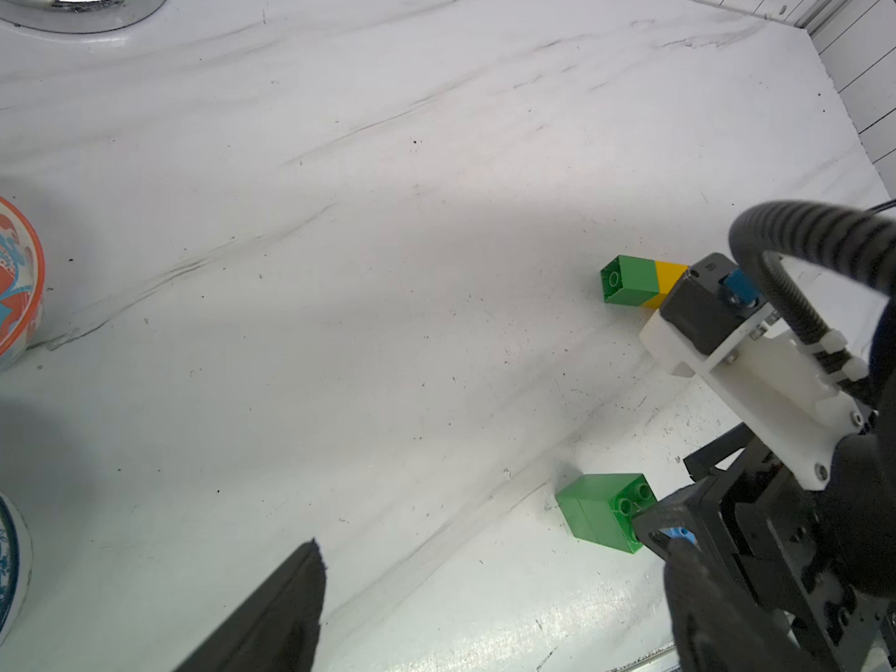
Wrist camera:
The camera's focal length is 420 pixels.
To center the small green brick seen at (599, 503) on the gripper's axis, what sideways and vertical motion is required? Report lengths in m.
right 0.078m, down 0.129m
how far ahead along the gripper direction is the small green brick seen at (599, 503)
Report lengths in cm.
12.6cm
